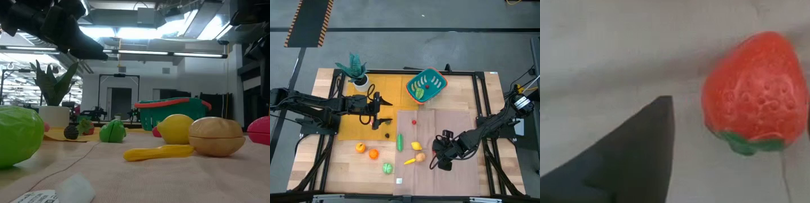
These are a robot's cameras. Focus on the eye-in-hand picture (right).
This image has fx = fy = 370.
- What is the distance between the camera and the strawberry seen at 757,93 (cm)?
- 14.0cm
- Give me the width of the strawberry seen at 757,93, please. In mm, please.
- 43mm
